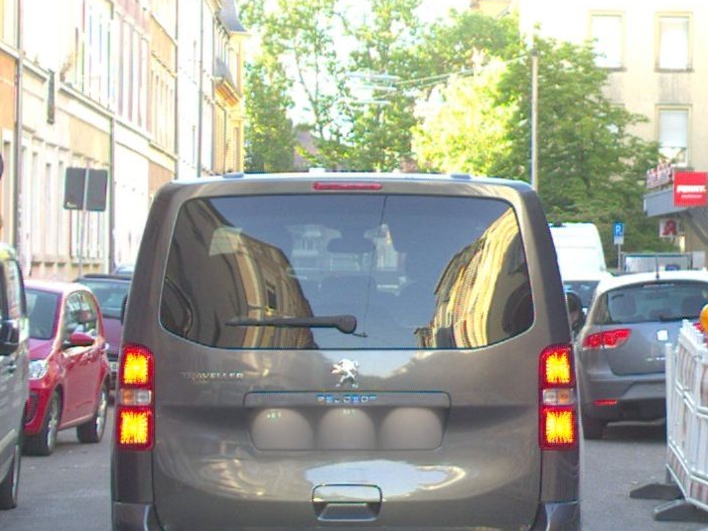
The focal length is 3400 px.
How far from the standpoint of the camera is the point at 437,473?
41.2 feet

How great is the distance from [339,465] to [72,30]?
49.8 metres

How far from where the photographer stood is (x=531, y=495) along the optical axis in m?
12.5

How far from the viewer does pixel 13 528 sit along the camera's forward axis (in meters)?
20.5

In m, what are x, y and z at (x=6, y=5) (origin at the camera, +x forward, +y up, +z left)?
(52.02, 3.91, 5.26)

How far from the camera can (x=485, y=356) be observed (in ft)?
41.1

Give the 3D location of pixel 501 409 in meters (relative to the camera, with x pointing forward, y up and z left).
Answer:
(12.53, -0.53, -0.54)

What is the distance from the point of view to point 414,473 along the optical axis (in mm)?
12545

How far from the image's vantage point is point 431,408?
1252cm

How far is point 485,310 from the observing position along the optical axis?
41.1ft

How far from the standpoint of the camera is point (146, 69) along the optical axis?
77.5 meters

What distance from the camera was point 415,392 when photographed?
1248 centimetres

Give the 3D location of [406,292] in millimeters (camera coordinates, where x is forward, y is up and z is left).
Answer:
(12550, -99, -196)
